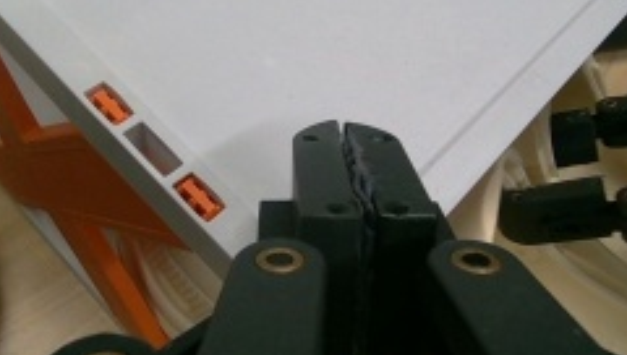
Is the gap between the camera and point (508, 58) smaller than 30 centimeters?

Yes.

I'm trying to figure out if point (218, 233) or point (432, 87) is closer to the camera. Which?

Between point (432, 87) and point (218, 233), the nearer to the camera turns out to be point (218, 233).

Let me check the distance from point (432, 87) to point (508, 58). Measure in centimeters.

Measured point to point, point (432, 87) and point (508, 58) are 2.6 centimeters apart.

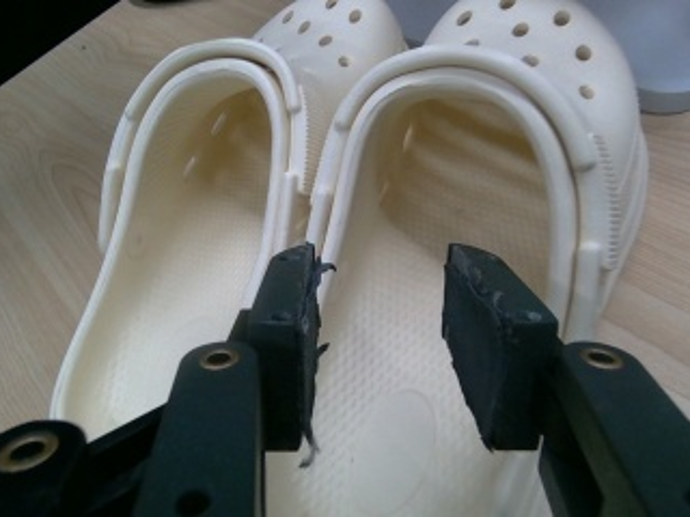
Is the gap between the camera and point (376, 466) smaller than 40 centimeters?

Yes.

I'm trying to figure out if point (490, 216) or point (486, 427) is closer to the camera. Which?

Between point (486, 427) and point (490, 216), the nearer to the camera turns out to be point (486, 427).

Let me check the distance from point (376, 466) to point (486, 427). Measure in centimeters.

Measured point to point, point (376, 466) and point (486, 427) are 10.6 centimeters apart.

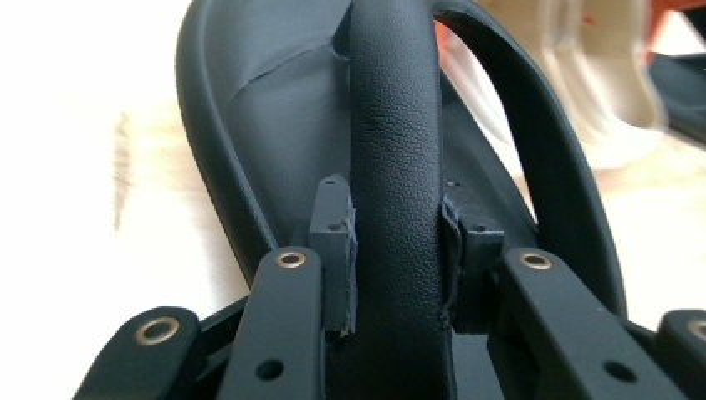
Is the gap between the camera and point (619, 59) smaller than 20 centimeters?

No.

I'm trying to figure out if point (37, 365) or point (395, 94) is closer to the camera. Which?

Between point (395, 94) and point (37, 365), the nearer to the camera turns out to be point (395, 94).

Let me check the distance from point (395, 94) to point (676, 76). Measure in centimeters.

Measured point to point, point (395, 94) and point (676, 76) are 47.7 centimeters apart.

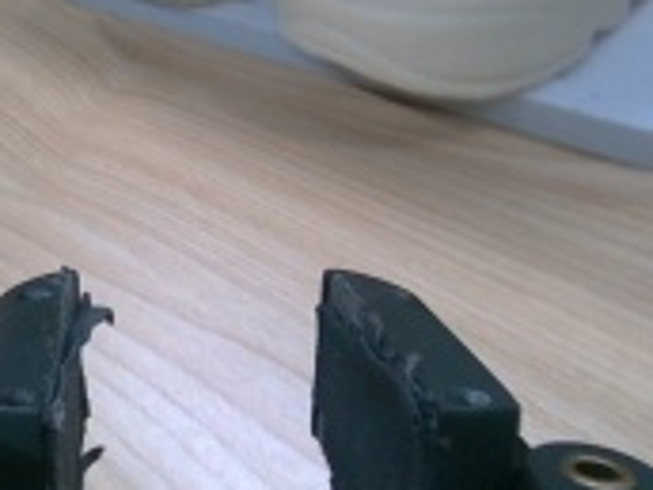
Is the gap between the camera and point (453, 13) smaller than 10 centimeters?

No.

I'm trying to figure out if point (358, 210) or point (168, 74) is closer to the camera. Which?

Between point (168, 74) and point (358, 210), the nearer to the camera turns out to be point (358, 210).

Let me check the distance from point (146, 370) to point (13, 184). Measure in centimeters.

Measured point to point, point (146, 370) and point (13, 184) are 8.7 centimeters apart.

